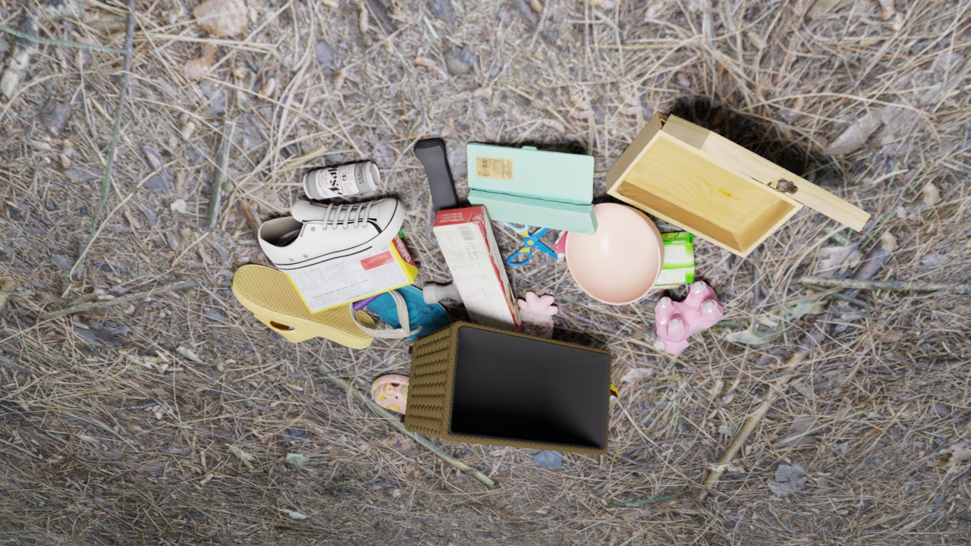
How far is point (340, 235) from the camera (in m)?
1.01
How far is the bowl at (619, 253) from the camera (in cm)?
103.0
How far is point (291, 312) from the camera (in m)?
1.17
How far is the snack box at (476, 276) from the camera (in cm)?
109.8
